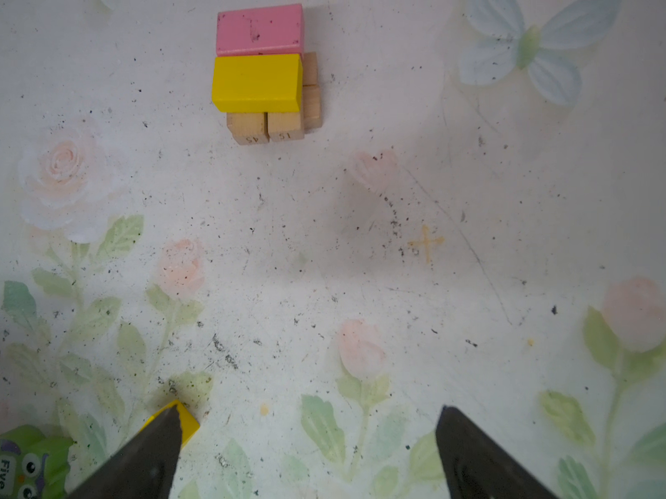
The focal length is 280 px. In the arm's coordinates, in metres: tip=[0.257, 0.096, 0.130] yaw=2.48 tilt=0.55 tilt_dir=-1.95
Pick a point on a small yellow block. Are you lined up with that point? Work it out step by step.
Small yellow block: pixel (188, 421)
Spot straight below the gripper: (333, 343)
Error right in the image ≈ -0.115 m
Error up in the image ≈ -0.059 m
Image right, in the arm's axes = (cos(yaw), sin(yaw)) = (cos(2.48), sin(2.48)) = (-0.789, 0.614)
Image up, in the arm's axes = (-sin(yaw), cos(yaw)) = (-0.614, -0.789)
Move = error right × image right + error up × image up = -0.115 × (-0.789, 0.614) + (-0.059) × (-0.614, -0.789) = (0.127, -0.024) m
Target = tip + move = (0.257, 0.096) + (0.127, -0.024) = (0.384, 0.072) m
Distance to move = √(0.127² + (-0.024)²) = 0.129 m
Lined up (within 0.02 m)? 0.129 ≥ 0.02, so no
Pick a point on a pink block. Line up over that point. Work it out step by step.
Pink block: pixel (265, 30)
Spot straight below the gripper: (333, 343)
Error right in the image ≈ -0.041 m
Error up in the image ≈ 0.202 m
Image right, in the arm's axes = (cos(yaw), sin(yaw)) = (cos(2.48), sin(2.48)) = (-0.789, 0.614)
Image up, in the arm's axes = (-sin(yaw), cos(yaw)) = (-0.614, -0.789)
Move = error right × image right + error up × image up = -0.041 × (-0.789, 0.614) + 0.202 × (-0.614, -0.789) = (-0.092, -0.185) m
Target = tip + move = (0.257, 0.096) + (-0.092, -0.185) = (0.165, -0.089) m
Distance to move = √((-0.092)² + (-0.185)²) = 0.207 m
Lined up already (within 0.02 m)? 0.207 ≥ 0.02, so no
